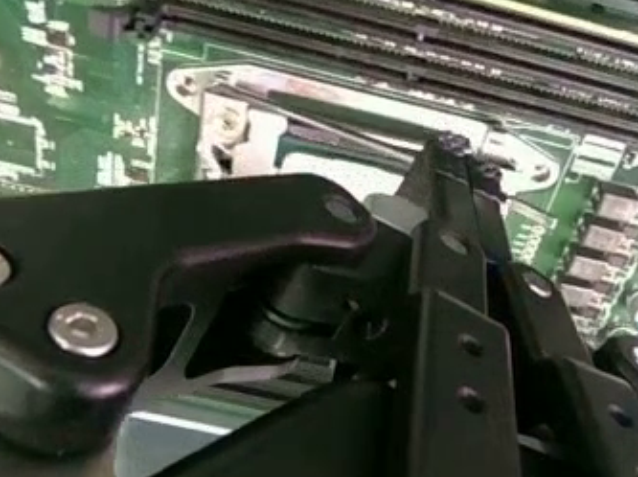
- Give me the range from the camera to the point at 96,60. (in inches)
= 7.7
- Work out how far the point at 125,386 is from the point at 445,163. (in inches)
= 3.6
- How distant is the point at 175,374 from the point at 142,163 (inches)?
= 4.9
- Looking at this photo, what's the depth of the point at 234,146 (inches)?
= 7.9
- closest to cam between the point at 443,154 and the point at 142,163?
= point at 443,154
